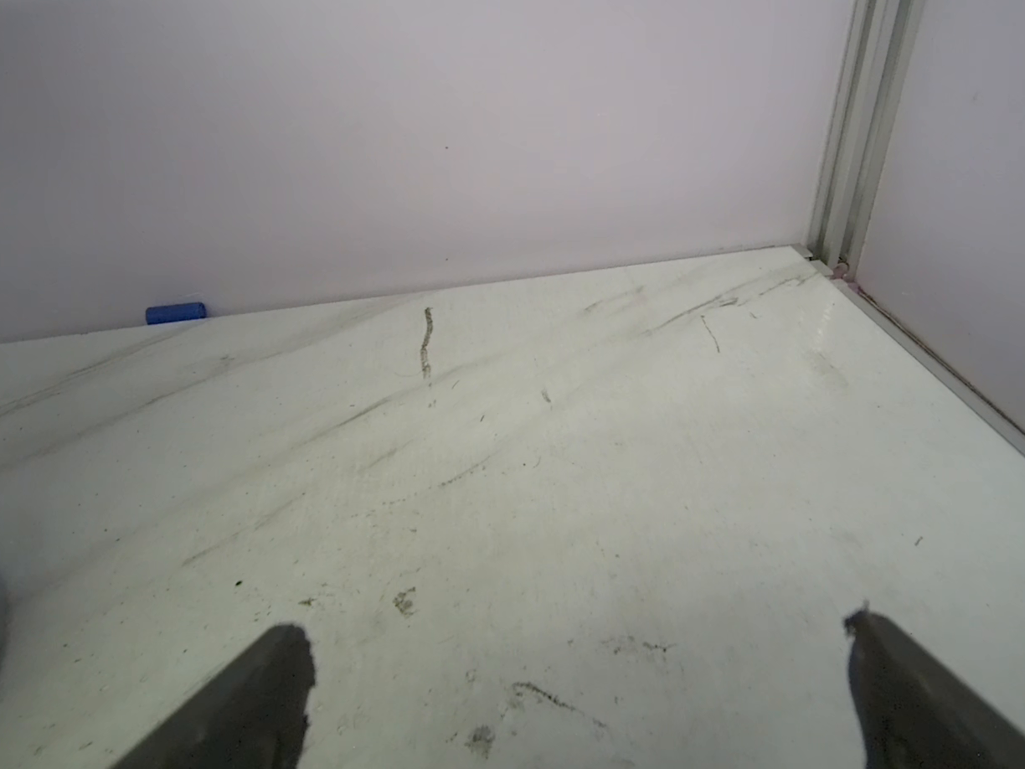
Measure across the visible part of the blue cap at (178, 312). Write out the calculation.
True span ≈ 4.2 cm
Edge pixels: (145, 317), (207, 309)
Span in the image = √((207 - 145)² + (317 - 309)²) = 63 px
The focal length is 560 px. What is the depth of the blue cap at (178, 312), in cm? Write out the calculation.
Distance = focal length × true span / span in the image = 560 × 4.2 / 63 = 37.3 cm
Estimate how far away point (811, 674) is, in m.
0.189
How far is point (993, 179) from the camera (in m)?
0.334
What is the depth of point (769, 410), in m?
0.292
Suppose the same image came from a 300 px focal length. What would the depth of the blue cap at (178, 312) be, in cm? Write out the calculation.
Distance = focal length × true span / span in the image = 300 × 4.2 / 63 = 20.0 cm
